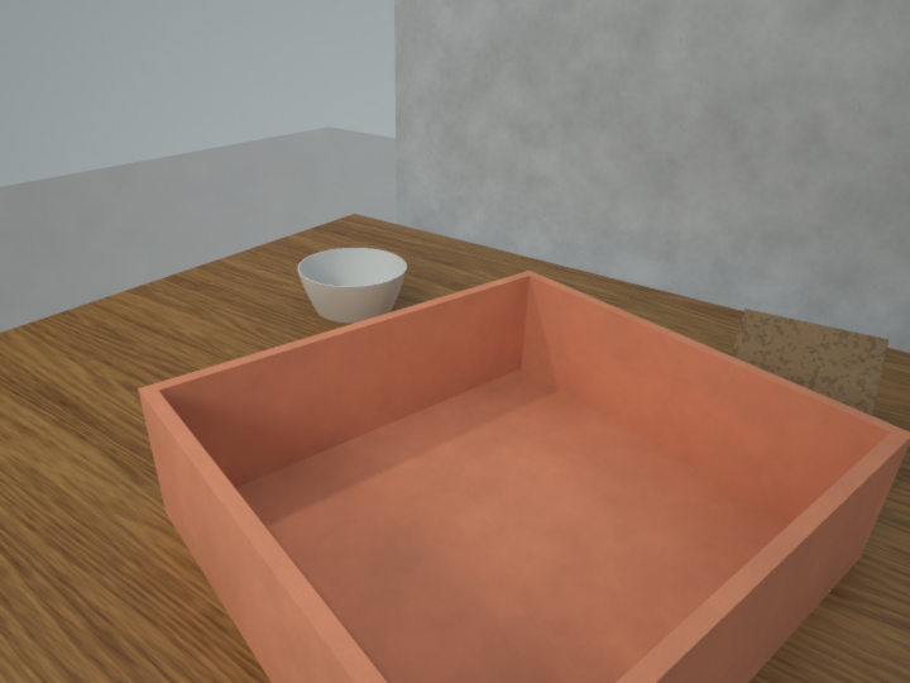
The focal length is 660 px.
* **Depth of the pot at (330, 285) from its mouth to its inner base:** 35 millimeters
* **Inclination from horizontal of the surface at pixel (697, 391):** 90°
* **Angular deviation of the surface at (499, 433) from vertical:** 90°
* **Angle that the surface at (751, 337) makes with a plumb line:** 50°
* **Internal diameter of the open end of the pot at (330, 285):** 98 millimeters
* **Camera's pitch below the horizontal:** 28°
